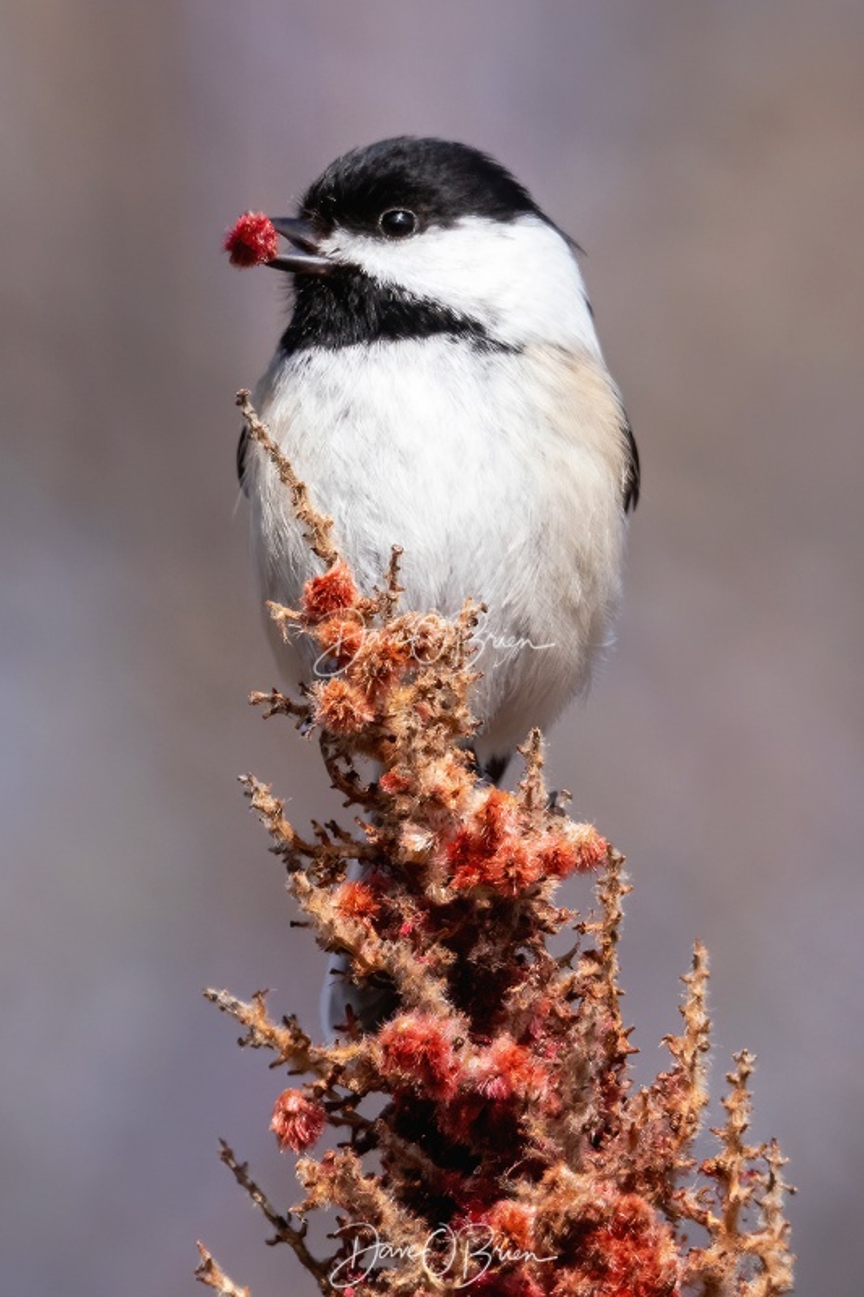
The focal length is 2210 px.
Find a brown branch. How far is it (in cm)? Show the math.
Pixel: (292, 483)
Edge pixels: (239, 391), (334, 561)
Size in pixels = sqrt((334 - 239)**2 + (561 - 391)**2) = 195 px
Physical size ~ 2.4 cm
Depth = focal length * physical size / size in pixels = 2210 * 2.4 / 195 = 27.2 cm
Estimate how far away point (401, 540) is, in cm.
34.0
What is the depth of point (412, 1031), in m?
0.252
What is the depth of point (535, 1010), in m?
0.259
